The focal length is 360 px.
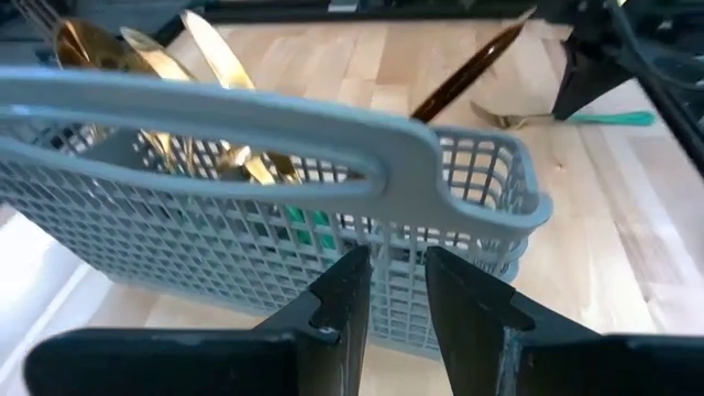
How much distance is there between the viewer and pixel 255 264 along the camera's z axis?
21.2 centimetres

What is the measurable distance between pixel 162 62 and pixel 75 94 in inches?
3.38

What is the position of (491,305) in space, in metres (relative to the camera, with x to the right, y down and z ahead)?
(0.025, 0.019, 0.066)

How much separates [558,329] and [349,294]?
0.037 m

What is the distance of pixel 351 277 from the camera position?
8.0cm

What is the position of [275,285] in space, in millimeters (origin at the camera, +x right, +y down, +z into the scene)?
(-50, 53, 226)

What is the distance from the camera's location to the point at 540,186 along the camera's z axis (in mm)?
345

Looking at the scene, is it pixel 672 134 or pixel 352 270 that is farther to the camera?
pixel 672 134

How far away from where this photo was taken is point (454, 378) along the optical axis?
80 millimetres

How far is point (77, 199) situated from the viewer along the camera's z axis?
203mm

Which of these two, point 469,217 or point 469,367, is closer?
point 469,367

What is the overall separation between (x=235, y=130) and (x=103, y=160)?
0.157m

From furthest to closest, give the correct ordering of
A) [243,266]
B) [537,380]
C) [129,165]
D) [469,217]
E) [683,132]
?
[683,132], [129,165], [243,266], [469,217], [537,380]

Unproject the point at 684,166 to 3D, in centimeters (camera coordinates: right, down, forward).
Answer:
(31.9, -3.4, 34.1)

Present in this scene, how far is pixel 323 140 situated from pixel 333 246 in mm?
71

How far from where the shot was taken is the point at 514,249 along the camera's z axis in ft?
0.459

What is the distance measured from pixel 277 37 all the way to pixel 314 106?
569 millimetres

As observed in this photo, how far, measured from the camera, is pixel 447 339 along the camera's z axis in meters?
0.083

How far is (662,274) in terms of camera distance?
27.0 centimetres

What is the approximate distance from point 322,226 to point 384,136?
0.072 meters

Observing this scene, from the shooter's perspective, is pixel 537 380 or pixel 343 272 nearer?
pixel 537 380

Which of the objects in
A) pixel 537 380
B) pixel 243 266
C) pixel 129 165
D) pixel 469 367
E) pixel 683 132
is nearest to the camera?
pixel 537 380

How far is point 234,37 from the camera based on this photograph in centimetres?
62.6
